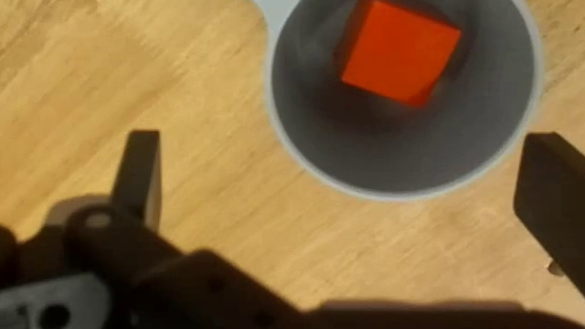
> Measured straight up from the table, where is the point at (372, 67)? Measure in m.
0.036
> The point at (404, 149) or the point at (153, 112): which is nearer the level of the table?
point at (153, 112)
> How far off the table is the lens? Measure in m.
0.261
